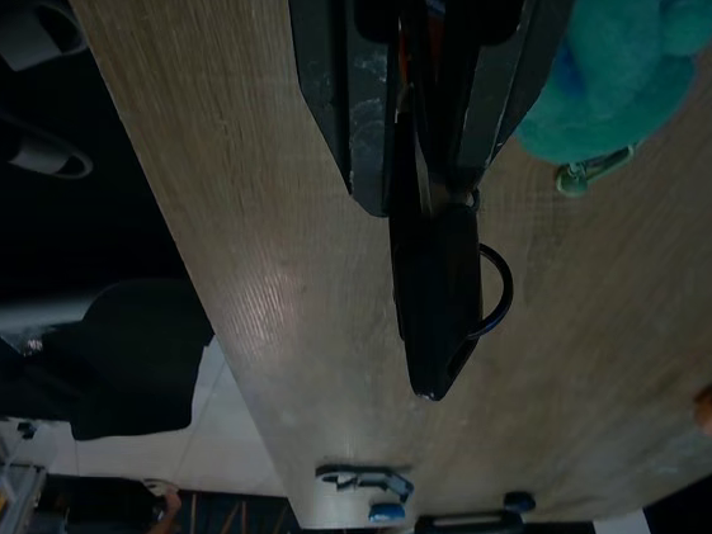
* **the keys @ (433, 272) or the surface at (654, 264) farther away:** The surface at (654, 264)
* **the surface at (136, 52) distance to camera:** 236 mm
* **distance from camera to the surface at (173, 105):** 261 mm
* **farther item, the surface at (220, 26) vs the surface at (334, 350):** The surface at (334, 350)
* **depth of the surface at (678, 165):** 290 mm
